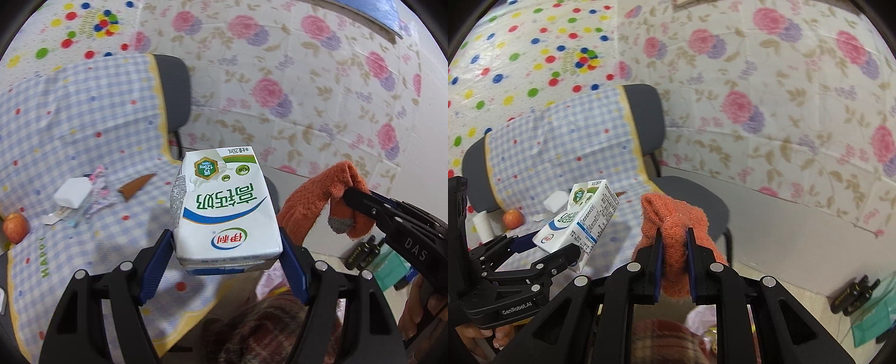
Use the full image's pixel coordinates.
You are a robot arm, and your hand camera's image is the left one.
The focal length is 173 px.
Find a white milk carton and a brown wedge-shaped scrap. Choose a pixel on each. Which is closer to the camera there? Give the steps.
White milk carton: at (224, 207), depth ~ 11.8 cm
Brown wedge-shaped scrap: at (136, 186), depth ~ 36.2 cm
Compare the depths: 11.8 < 36.2
Closer to the camera: white milk carton
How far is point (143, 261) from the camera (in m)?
0.077
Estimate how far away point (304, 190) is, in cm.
17.4
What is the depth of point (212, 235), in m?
0.103
